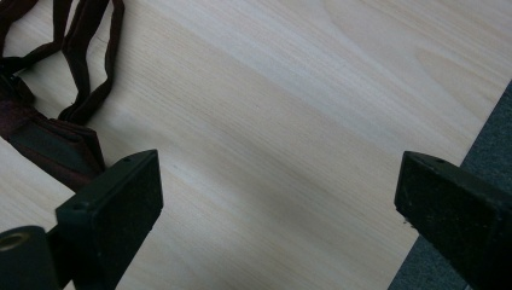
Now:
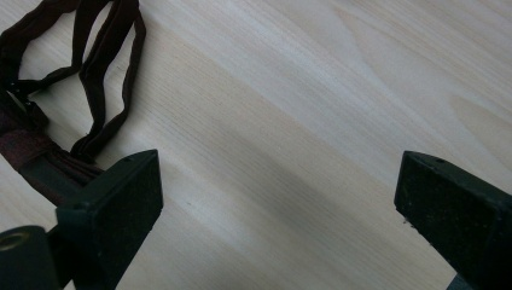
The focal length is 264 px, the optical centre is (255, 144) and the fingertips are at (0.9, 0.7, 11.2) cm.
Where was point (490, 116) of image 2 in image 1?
[453, 65]
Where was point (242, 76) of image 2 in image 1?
[218, 44]
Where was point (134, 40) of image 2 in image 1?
[113, 14]
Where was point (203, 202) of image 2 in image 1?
[189, 165]
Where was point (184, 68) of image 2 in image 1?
[163, 39]
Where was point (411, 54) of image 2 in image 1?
[375, 13]
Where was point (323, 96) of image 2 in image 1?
[296, 56]
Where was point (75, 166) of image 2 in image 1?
[62, 126]
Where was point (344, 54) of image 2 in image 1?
[313, 17]
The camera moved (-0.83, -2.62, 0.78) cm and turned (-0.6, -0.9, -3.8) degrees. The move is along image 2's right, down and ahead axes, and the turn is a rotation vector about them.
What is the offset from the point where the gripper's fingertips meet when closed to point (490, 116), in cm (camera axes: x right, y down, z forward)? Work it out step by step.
Match in image 1: (453, 65)
Lens distortion: small
Without the rotation = (453, 65) rotated by (0.6, 0.9, 3.8) degrees = (465, 75)
Disparity in y = 75 - 116 = -41 px
Pixels from centre = 75 - 144 = -69 px
Depth = (focal length * move down - pixels from centre * move ahead) / disparity = (264 * (-2.62) - (-69) * 0.78) / (-41) = (-691.68 - (-53.82)) / (-41) = -637.86 / (-41) = 15.6 cm
Right of the camera ~ 14.1 cm
Down from the camera ~ -1.7 cm
Offset = (right, down, depth) - fingertips = (14.1, -1.7, 15.6) - (0.9, 0.7, 11.2) = (13.2, -2.4, 4.4) cm
Between the fingers? no
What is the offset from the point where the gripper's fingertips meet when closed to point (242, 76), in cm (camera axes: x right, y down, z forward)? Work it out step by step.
Match in image 1: (218, 44)
Lens distortion: small
Without the rotation = (218, 44) rotated by (0.6, 0.9, 3.8) degrees = (229, 39)
Disparity in y = 39 - 76 = -37 px
Pixels from centre = 39 - 144 = -105 px
Depth = (focal length * move down - pixels from centre * move ahead) / disparity = (264 * (-2.62) - (-105) * 0.78) / (-37) = (-691.68 - (-81.9)) / (-37) = -609.78 / (-37) = 16.5 cm
Right of the camera = (x - centre x) * depth / focal length = (242 - 255) * 16.5 / 264 = -0.8 cm
Down from the camera = (y - centre y) * depth / focal length = (76 - 144) * 16.5 / 264 = -4.2 cm
Offset = (right, down, depth) - fingertips = (-0.8, -4.2, 16.5) - (0.9, 0.7, 11.2) = (-1.7, -4.9, 5.3) cm
Between the fingers? no
